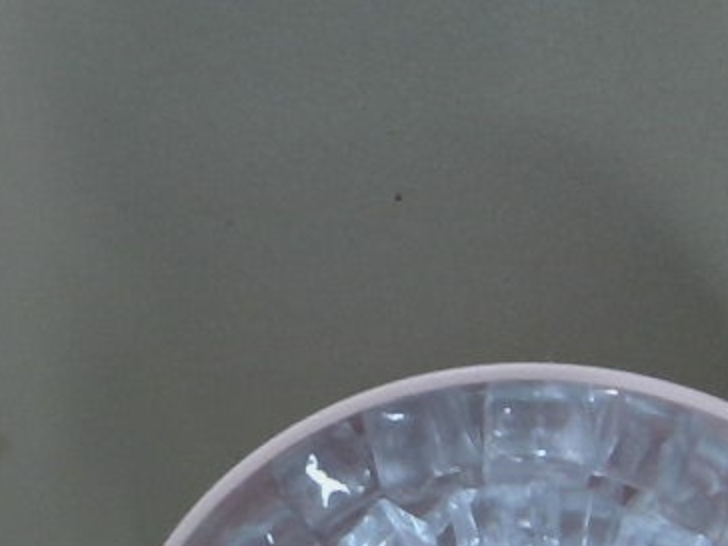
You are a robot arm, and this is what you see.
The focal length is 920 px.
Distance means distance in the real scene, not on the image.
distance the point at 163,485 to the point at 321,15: 0.16 m
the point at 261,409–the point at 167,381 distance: 0.03 m
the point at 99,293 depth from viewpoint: 0.30 m
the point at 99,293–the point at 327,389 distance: 0.08 m
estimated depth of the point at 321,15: 0.29 m
